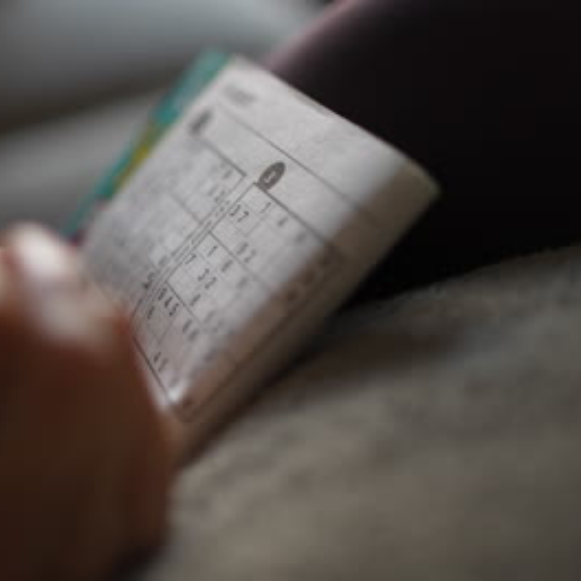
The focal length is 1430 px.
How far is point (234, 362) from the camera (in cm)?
55.5
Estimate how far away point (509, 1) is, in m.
0.608
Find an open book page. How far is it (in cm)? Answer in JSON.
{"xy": [247, 238], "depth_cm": 58.3}
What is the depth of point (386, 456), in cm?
47.6
